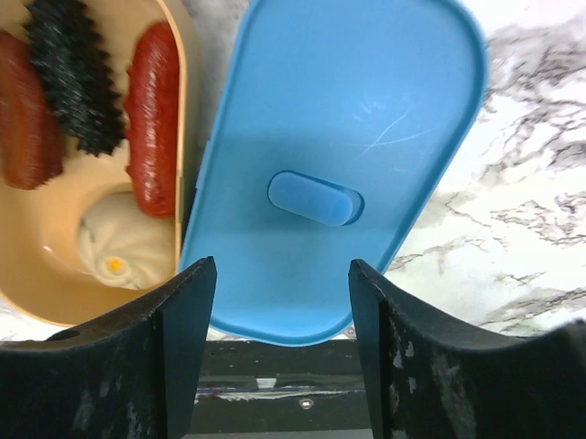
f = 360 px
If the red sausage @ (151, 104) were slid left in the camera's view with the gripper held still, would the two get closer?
No
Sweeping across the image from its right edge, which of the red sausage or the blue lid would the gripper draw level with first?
The blue lid
